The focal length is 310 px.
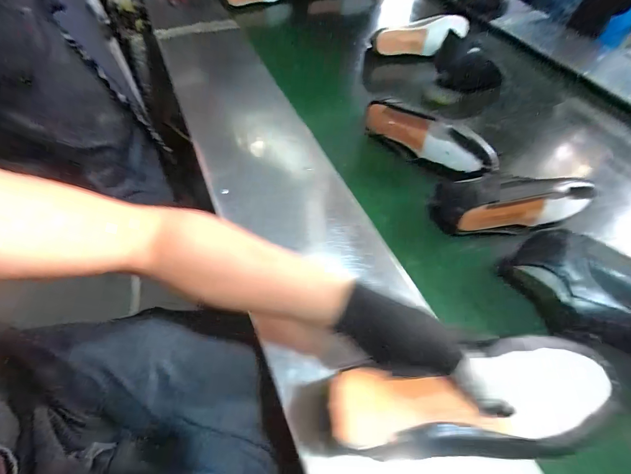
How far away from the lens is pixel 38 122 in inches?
24.57

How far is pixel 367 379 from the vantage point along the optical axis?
246 mm

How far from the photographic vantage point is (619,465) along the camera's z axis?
354 mm

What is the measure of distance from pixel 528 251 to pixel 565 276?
2.14 inches

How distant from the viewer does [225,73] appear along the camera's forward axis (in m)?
1.004

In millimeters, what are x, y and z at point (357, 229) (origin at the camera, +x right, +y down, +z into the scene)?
(68, -12, 497)

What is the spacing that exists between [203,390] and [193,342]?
0.066 metres

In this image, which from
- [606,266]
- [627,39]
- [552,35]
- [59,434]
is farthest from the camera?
[627,39]

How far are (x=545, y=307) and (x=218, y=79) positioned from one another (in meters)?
1.074

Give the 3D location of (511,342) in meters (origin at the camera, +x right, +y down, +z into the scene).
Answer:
(0.171, 0.092, 0.272)

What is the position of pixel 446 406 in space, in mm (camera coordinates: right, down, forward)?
(100, 130, 239)

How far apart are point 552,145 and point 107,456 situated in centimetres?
109.5

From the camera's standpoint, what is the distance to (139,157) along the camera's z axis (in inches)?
29.69

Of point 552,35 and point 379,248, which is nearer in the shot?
point 379,248

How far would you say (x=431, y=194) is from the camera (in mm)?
564

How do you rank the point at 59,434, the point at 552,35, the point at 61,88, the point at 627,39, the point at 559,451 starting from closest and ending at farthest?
1. the point at 559,451
2. the point at 59,434
3. the point at 61,88
4. the point at 552,35
5. the point at 627,39

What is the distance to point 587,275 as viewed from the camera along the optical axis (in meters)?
0.424

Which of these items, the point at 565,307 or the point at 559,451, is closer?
the point at 559,451

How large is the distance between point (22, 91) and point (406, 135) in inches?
28.83

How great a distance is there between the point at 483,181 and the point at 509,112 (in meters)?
0.427

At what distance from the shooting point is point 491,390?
226 millimetres

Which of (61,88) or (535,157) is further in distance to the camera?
(535,157)

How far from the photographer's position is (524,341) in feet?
0.898
